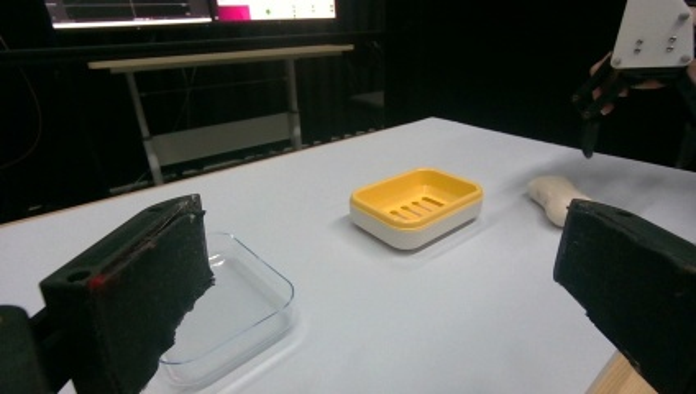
Question: Pixel <568, 352> is how far from the camera?
Answer: Estimated at 0.23 m.

Question: In the actual world, pixel <46, 202> is how far from pixel <568, 352>?
Answer: It comes to 2.15 m.

Question: Is pixel <107, 215> at a shallower depth than pixel <614, 174>? Answer yes or no.
Answer: yes

Question: Along the viewing direction, how far away is pixel <209, 153>?
Answer: The depth is 1.85 m.

Question: How far from the camera would you say pixel <181, 125> is?
Answer: Approximately 1.92 m.

Question: What is the direct line distance between pixel <181, 125> and pixel <145, 73>?
Answer: 0.30 m or so.

